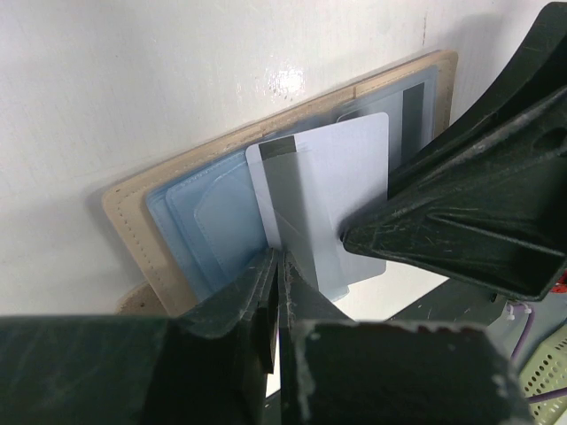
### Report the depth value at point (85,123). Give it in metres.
That's 0.096 m.

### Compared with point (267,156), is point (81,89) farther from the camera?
No

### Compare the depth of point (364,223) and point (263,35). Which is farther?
Point (364,223) is more distant.

